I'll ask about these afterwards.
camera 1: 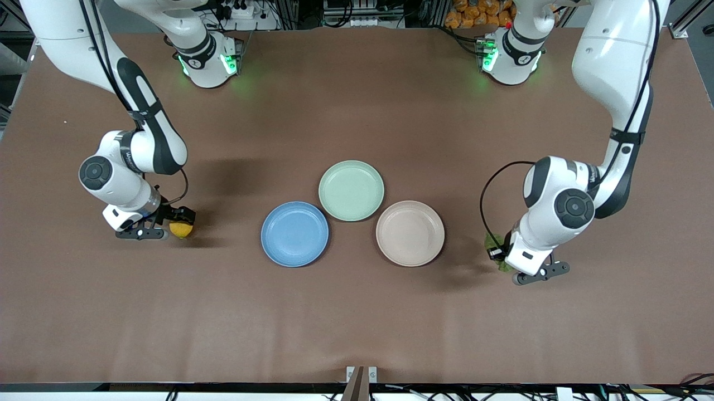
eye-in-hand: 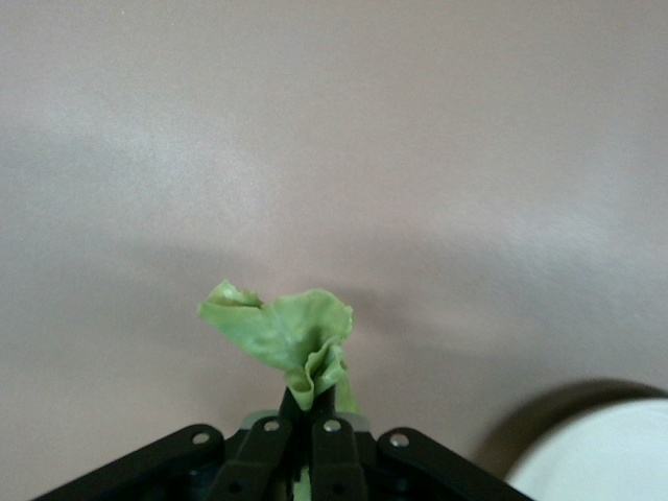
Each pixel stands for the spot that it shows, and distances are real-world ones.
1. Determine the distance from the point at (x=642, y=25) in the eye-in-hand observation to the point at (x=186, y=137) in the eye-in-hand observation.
Around 27.8 centimetres
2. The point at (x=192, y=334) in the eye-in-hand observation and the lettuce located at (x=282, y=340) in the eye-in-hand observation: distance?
Around 12.8 centimetres
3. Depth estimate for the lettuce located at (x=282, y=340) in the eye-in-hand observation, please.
Around 14.6 centimetres
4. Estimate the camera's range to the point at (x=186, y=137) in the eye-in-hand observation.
Around 24.0 centimetres
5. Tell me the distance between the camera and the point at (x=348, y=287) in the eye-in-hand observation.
Around 25.0 centimetres
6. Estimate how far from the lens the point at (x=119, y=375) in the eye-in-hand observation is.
Around 25.3 centimetres
